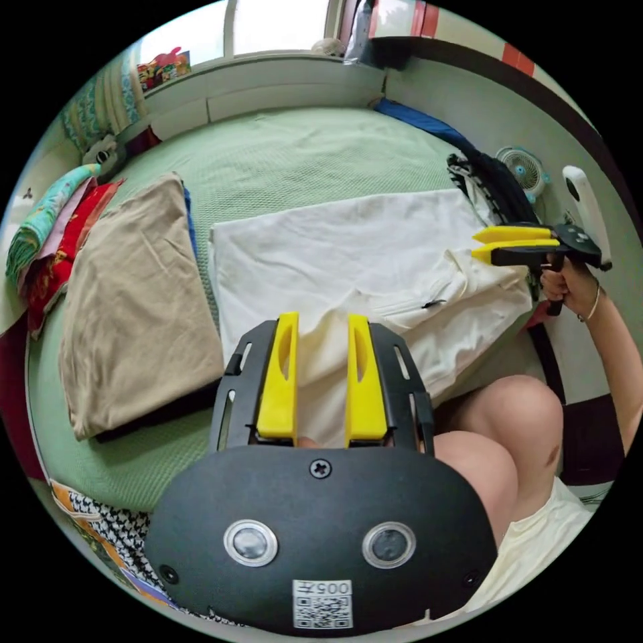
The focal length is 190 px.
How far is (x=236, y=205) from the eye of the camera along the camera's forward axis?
0.248 metres

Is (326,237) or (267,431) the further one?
(326,237)

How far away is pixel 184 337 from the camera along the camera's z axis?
15.1 centimetres

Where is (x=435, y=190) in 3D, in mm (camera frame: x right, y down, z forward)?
(239, -296, 305)

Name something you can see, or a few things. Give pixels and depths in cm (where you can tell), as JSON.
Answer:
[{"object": "folded tan garment", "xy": [127, 301]}, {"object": "white t-shirt", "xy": [335, 255], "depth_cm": 22.6}, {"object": "green bed", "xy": [301, 154]}]

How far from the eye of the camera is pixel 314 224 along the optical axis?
23.8 cm

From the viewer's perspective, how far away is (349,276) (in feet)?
0.712

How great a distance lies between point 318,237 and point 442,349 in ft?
0.683

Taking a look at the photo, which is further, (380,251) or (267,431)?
(380,251)

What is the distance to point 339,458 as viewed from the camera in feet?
0.161

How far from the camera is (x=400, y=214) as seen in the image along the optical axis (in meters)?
0.262

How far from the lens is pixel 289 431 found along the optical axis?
0.062m

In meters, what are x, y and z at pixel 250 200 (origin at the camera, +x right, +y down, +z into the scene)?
(-0.120, -0.204, 0.253)

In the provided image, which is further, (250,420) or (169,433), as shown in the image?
(169,433)

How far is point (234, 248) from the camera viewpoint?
0.213m

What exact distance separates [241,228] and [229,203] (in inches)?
3.38

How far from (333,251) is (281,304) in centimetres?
9.5

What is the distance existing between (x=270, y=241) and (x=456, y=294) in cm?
24.4
